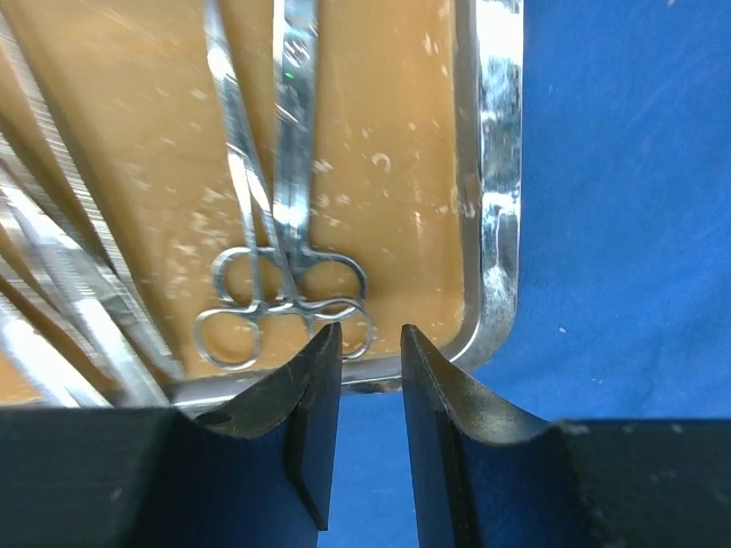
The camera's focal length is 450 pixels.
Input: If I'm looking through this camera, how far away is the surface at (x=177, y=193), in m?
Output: ~0.143 m
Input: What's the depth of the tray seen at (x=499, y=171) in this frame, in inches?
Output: ~5.4 in
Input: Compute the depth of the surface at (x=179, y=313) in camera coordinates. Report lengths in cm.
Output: ~16.5 cm
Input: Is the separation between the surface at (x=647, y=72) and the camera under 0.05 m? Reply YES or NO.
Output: NO
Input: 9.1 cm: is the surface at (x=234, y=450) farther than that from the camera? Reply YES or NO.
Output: NO
